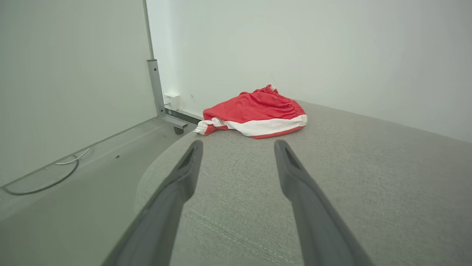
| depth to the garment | 15.3 inches |
